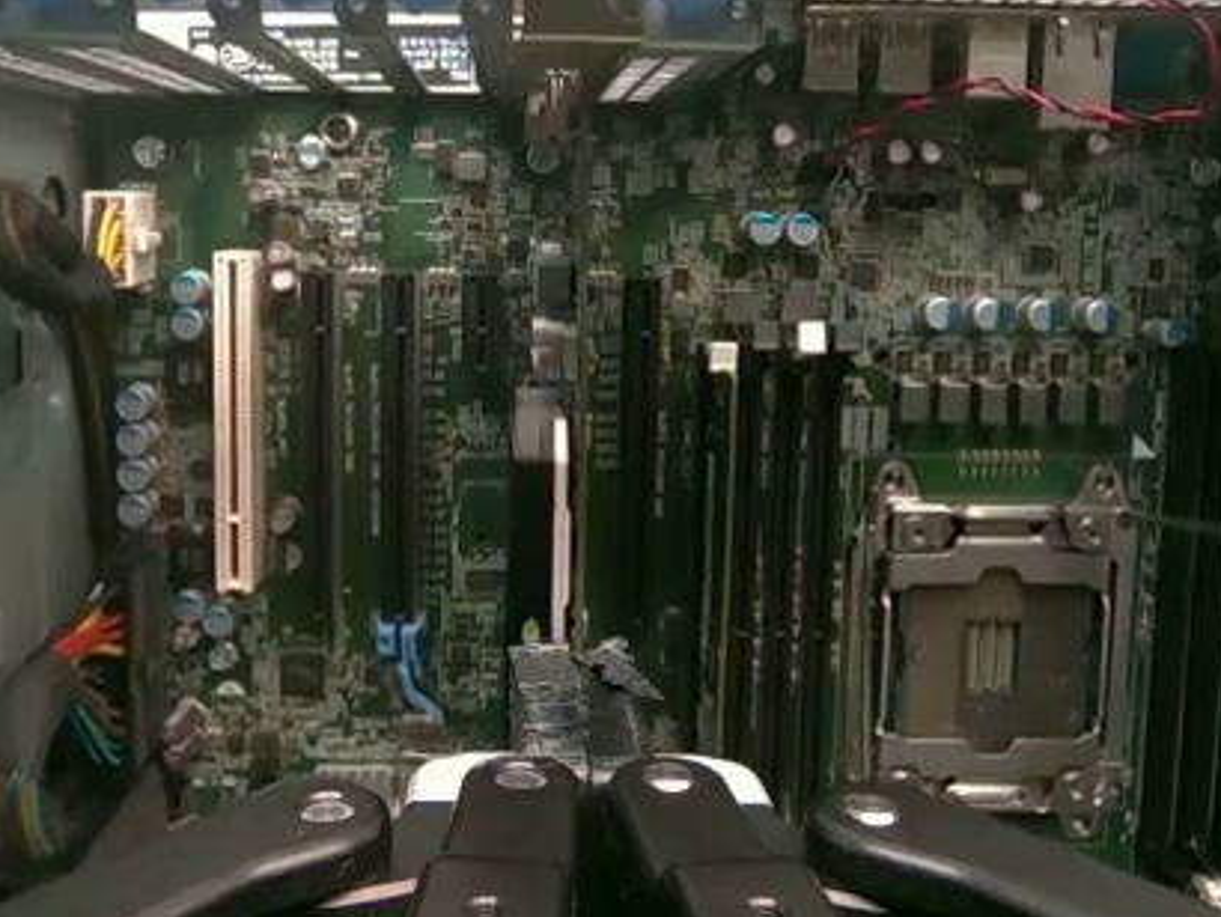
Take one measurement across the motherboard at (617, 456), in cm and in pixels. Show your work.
Real size ~ 27.5 cm
Edges: (118, 467), (1175, 445)
Size in the image = sqrt((1175 - 118)**2 + (467 - 445)**2) = 1057 px
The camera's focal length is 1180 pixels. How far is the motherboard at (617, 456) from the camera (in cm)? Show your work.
Depth = focal length * real size / size in the image = 1180 * 27.5 / 1057 = 30.7 cm
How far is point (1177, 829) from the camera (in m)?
0.314
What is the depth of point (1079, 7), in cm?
26.2
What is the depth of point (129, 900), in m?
0.088
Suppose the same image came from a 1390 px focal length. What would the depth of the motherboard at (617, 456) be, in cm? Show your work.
Depth = focal length * real size / size in the image = 1390 * 27.5 / 1057 = 36.2 cm
